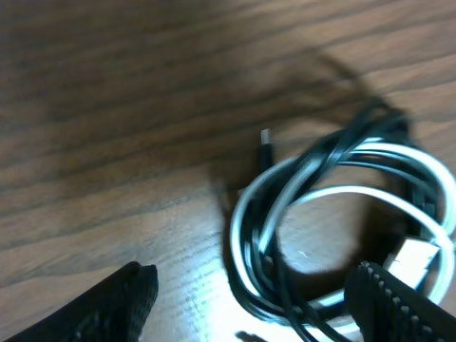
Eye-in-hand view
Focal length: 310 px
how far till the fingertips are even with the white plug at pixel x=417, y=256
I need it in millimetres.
35 millimetres

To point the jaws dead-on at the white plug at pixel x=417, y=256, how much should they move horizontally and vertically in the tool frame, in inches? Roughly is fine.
right: 3 inches, down: 1 inch

